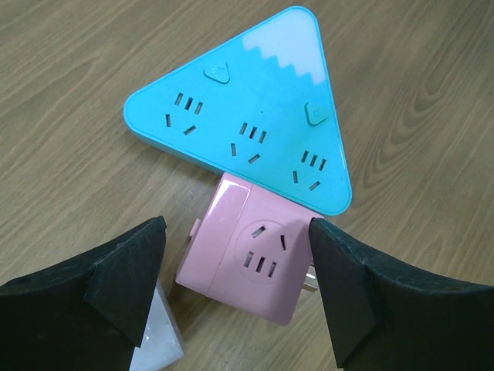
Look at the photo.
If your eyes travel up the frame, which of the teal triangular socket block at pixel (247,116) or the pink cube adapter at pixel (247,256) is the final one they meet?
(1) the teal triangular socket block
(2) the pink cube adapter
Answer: (1)
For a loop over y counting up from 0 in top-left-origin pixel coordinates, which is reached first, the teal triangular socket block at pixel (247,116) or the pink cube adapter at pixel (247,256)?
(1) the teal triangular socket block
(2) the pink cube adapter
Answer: (1)
